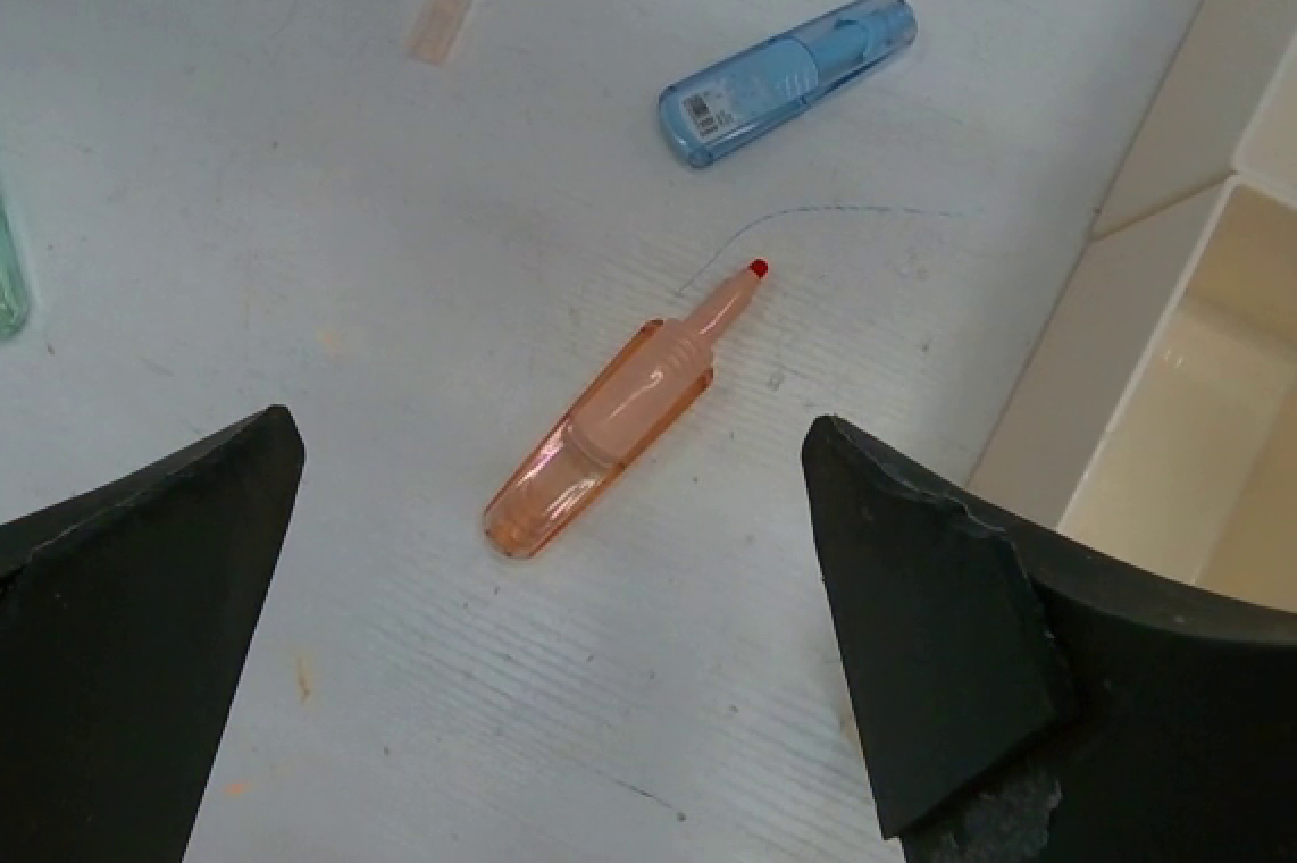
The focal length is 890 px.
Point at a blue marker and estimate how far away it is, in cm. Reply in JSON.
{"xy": [759, 87], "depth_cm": 27.2}
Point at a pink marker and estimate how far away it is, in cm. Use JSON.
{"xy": [659, 371], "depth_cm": 26.3}
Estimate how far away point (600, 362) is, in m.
0.278
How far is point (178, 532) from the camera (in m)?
0.108
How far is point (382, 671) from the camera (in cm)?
27.1
